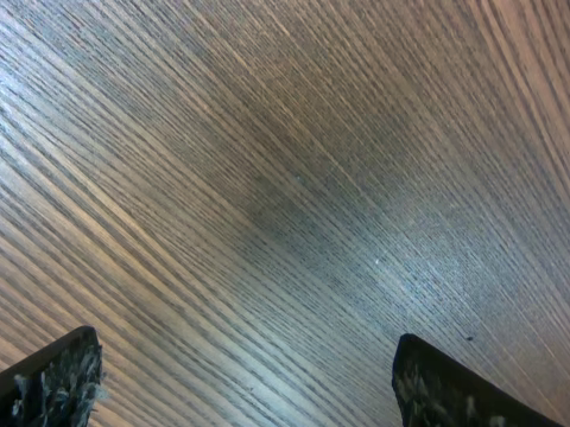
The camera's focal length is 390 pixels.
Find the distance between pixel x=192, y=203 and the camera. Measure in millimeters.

about 130 mm

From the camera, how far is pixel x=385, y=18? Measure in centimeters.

about 11.2 cm

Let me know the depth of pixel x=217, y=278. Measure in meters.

about 0.145 m

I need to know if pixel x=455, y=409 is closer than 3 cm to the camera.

nope

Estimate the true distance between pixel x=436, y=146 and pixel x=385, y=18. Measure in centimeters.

about 4.5 cm

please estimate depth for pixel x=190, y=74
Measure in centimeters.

about 11.1 cm

